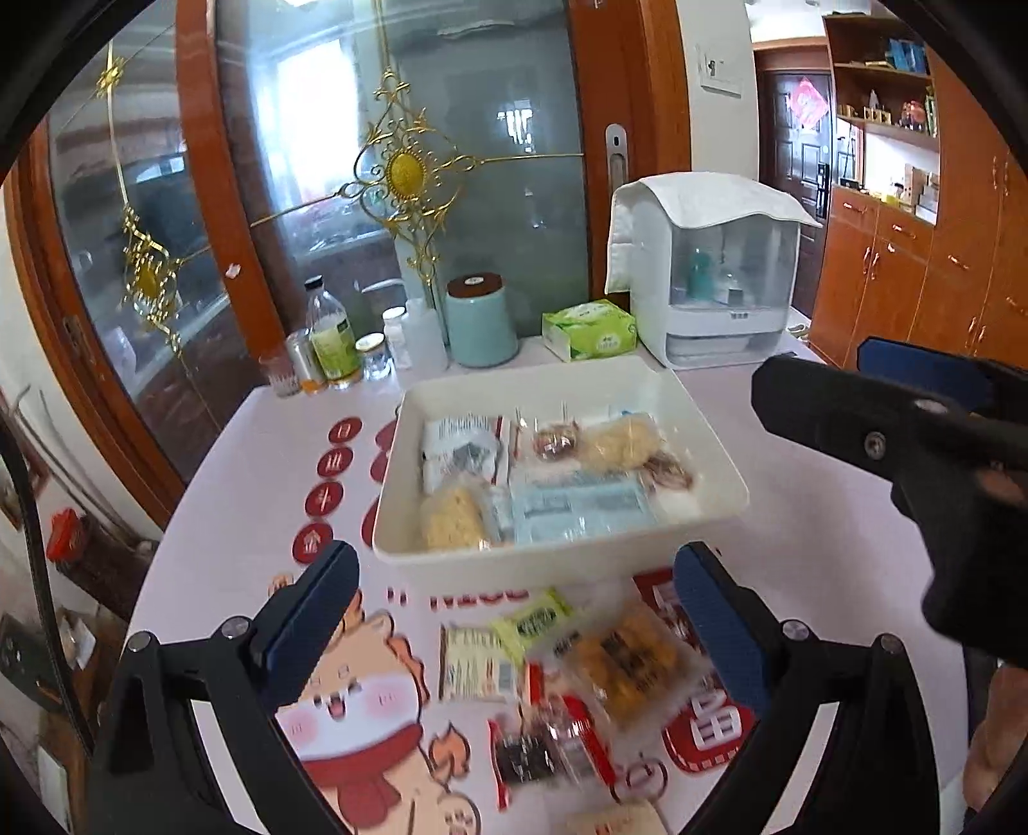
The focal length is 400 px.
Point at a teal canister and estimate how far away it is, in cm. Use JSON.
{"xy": [478, 320], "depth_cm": 58.7}
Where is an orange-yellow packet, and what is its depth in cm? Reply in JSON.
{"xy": [623, 661], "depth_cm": 24.3}
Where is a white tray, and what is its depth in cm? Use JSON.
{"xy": [578, 379], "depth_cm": 47.3}
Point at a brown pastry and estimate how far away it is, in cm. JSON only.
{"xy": [555, 440], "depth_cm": 45.1}
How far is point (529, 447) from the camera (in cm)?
46.3
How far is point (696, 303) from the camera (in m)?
0.502
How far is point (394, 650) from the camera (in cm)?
30.6
